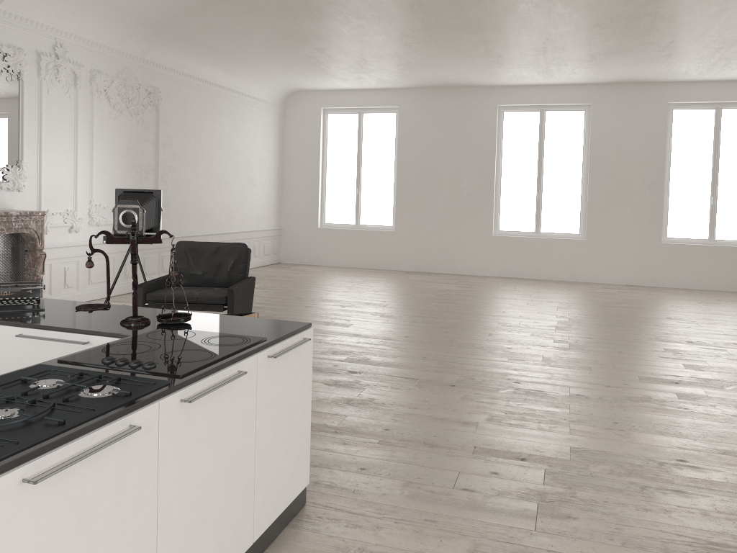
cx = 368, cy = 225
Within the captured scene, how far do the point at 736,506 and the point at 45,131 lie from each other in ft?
25.6

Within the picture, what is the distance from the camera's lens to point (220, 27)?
885 centimetres

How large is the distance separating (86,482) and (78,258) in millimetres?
7414

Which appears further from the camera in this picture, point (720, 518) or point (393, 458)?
point (393, 458)

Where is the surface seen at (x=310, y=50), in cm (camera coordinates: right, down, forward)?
(-92, -278, 1013)

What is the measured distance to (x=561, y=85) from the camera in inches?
488

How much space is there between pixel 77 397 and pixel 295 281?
941cm

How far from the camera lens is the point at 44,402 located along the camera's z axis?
5.89ft

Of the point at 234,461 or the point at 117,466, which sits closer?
the point at 117,466

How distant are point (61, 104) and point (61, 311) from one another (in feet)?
18.7

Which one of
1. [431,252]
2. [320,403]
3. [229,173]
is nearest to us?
[320,403]

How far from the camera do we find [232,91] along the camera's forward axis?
11935 mm

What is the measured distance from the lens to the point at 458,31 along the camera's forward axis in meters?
8.72

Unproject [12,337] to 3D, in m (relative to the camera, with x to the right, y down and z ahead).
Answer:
(-1.61, 0.50, 2.87)

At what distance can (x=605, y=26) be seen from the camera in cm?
826

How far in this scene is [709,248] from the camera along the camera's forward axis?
1170 centimetres

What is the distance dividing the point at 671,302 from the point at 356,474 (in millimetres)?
8142

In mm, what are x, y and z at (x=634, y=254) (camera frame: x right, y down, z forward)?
(5051, 550, 12084)

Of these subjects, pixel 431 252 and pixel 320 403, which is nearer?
pixel 320 403

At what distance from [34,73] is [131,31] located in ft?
5.71

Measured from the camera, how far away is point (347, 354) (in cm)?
607

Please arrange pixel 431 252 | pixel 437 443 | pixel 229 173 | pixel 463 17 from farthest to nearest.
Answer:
1. pixel 431 252
2. pixel 229 173
3. pixel 463 17
4. pixel 437 443

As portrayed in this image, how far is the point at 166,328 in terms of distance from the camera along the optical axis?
280 cm
